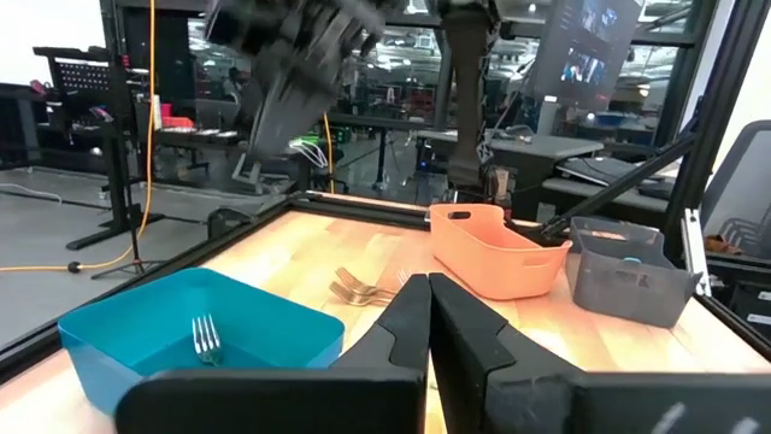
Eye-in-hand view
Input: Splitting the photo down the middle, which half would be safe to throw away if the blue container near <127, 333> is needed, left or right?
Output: right
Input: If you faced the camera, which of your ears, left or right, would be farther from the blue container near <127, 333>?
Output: left
